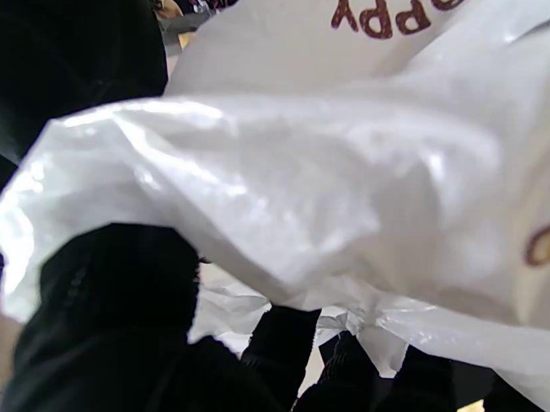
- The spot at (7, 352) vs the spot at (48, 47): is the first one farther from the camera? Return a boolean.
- true
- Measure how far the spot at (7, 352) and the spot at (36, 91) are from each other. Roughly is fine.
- About 61 cm, straight-line.
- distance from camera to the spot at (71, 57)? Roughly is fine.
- Close to 12 cm.
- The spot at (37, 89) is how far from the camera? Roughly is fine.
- Depth: 11 cm.
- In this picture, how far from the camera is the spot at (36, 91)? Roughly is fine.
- About 11 cm.
